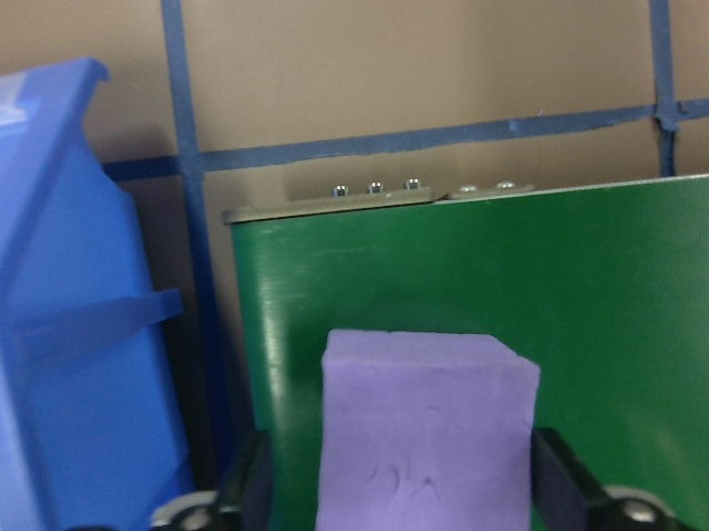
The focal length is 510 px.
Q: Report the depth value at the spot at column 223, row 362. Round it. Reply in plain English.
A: From where the picture was taken, the spot at column 223, row 362 is about 27 cm away.
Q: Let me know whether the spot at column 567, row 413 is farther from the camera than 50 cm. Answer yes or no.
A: No
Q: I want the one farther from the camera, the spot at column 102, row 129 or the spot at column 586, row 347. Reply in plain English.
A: From the camera's viewpoint, the farther of the spot at column 102, row 129 and the spot at column 586, row 347 is the spot at column 102, row 129.
